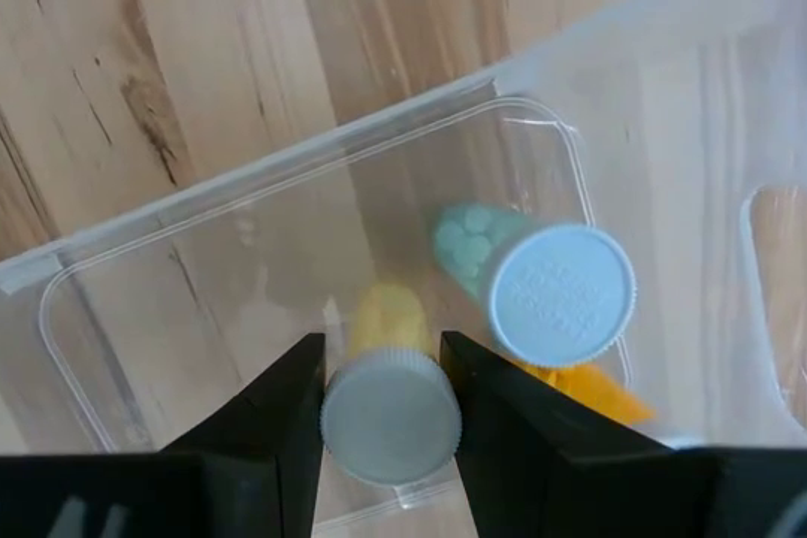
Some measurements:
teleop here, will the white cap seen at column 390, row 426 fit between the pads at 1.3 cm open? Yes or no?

No.

